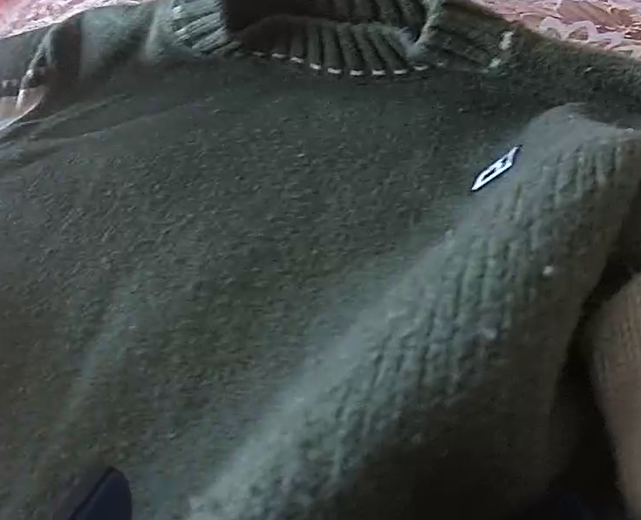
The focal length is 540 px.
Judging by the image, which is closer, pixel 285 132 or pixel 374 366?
pixel 374 366

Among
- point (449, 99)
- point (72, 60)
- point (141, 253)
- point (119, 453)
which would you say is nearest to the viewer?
point (119, 453)

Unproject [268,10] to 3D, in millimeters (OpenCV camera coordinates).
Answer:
(-24, -114, 226)

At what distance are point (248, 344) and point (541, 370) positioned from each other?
0.09 metres

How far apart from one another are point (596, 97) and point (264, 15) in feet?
0.48

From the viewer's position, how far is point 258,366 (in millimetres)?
141

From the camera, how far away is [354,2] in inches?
8.29

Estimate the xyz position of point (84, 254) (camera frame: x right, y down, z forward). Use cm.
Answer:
(-8.7, -0.4, 18.5)

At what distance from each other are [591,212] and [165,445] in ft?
0.37

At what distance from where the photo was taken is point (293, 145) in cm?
20.4

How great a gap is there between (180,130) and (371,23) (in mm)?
94

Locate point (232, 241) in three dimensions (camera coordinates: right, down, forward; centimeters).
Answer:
(-2.8, -0.6, 17.3)

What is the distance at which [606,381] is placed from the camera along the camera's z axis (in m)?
0.09

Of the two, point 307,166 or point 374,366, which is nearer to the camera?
point 374,366

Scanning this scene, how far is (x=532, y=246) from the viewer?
84 millimetres

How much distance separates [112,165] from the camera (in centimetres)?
22.1

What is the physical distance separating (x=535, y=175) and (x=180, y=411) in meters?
0.10

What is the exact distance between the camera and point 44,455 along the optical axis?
0.13 metres

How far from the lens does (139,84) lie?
0.852 ft

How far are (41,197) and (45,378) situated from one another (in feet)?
0.33

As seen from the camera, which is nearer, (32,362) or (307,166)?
(32,362)

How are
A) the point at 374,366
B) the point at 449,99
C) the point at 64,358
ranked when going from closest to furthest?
1. the point at 374,366
2. the point at 64,358
3. the point at 449,99

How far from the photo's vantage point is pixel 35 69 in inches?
10.70
